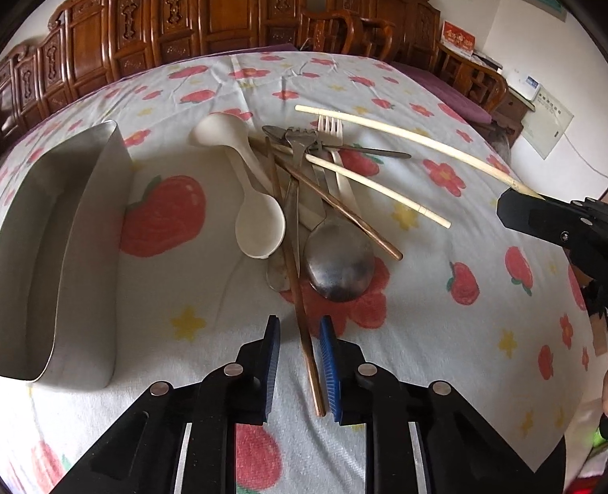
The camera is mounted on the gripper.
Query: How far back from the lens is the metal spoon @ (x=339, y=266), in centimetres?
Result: 14.0 cm
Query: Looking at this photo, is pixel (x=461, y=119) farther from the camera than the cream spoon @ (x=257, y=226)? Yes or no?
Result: Yes
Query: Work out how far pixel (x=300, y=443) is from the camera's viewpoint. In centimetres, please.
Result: 9.5 cm
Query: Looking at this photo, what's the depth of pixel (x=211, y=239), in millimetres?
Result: 153 mm
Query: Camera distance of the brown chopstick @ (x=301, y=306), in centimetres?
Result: 13.3 cm
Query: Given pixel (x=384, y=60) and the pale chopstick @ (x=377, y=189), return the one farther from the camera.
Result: Pixel (x=384, y=60)
